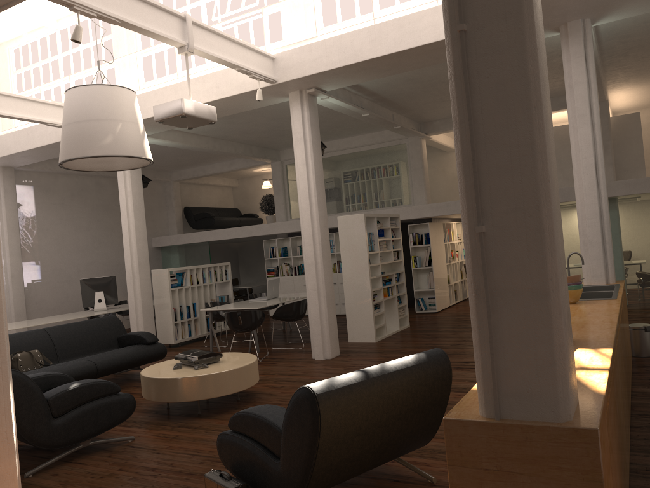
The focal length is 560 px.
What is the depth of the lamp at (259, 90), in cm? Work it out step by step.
Opposite edges: (259, 80), (259, 101)
Real size ≈ 35.4 cm
Apparent size = 101 - 80 = 21 px
Distance from the camera = focal length * real size / apparent size = 560 * 35.4 / 21 = 944.0 cm
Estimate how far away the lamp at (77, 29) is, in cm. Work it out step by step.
Opposite edges: (78, 12), (71, 41)
Real size ≈ 34.3 cm
Apparent size = sqrt((78 - 71)^2 + (41 - 12)^2) = 30 px
Distance from the camera = focal length * real size / apparent size = 560 * 34.3 / 30 = 640.3 cm
